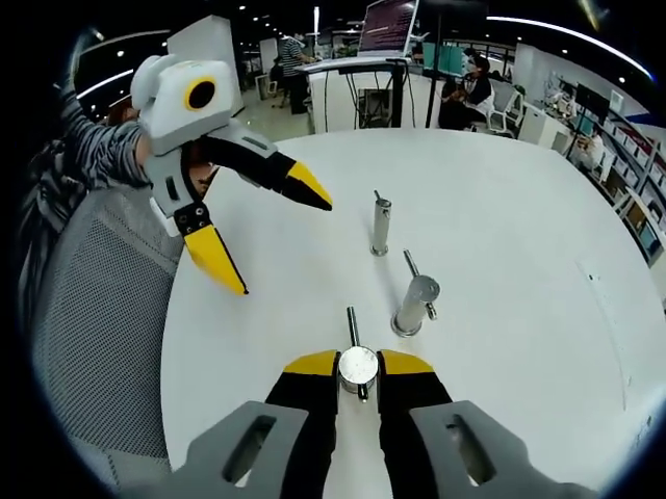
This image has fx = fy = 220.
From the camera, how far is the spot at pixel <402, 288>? 0.198 meters.
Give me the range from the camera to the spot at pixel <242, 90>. 3.363 meters.
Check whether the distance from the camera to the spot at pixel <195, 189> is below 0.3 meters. Yes.
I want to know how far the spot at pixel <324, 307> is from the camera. 0.190 meters.
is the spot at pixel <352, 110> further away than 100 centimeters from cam Yes.
